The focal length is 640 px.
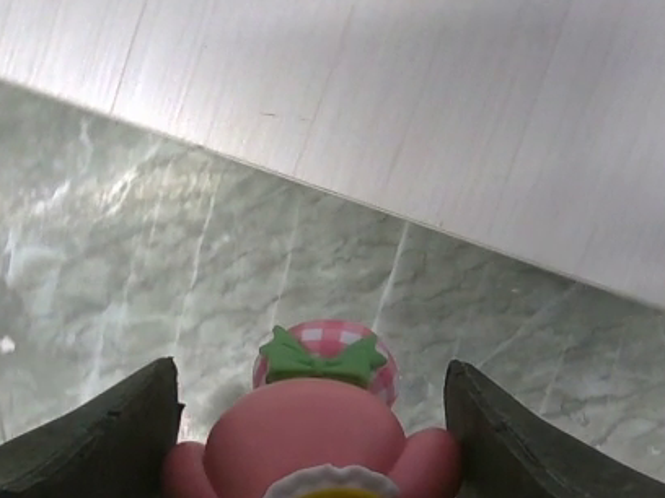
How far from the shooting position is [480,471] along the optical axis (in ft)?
0.36

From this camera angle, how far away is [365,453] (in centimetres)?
11.1

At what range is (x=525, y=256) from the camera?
18.5 cm

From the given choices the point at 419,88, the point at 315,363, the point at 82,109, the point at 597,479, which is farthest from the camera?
the point at 82,109

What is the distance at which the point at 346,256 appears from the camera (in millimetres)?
250

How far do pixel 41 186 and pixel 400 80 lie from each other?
0.15 m

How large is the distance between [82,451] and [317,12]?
0.13 metres

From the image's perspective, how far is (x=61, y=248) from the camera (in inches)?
9.80

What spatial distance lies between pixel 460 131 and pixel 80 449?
0.13 metres

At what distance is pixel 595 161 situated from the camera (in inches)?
7.23

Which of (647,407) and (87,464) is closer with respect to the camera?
(87,464)

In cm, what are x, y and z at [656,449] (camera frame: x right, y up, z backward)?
(13.3, -8.2, -25.6)

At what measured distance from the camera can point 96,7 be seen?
18.0cm

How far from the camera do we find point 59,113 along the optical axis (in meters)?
0.25

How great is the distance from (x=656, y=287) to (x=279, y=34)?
5.13 inches

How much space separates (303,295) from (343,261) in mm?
20

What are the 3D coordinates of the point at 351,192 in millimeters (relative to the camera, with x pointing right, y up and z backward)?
(5, 16, -183)

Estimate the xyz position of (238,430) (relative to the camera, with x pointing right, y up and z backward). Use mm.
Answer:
(-17, -34, -117)

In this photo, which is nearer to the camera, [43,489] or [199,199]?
[43,489]

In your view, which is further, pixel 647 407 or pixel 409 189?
pixel 647 407

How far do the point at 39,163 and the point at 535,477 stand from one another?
0.740ft

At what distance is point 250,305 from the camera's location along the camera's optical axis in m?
0.25

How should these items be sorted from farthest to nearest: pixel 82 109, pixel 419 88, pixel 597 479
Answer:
pixel 82 109, pixel 419 88, pixel 597 479
